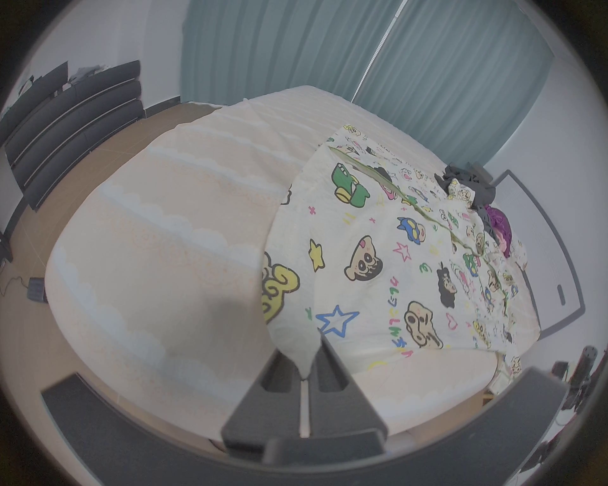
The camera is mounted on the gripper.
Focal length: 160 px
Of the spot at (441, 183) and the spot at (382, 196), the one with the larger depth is the spot at (441, 183).
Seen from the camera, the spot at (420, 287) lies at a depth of 13.8 centimetres.
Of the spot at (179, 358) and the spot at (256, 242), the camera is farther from the spot at (256, 242).
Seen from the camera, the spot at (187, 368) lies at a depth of 6.0 centimetres.
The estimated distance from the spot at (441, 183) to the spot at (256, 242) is 62.0 centimetres.
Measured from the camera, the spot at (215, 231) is 10.7 centimetres away.
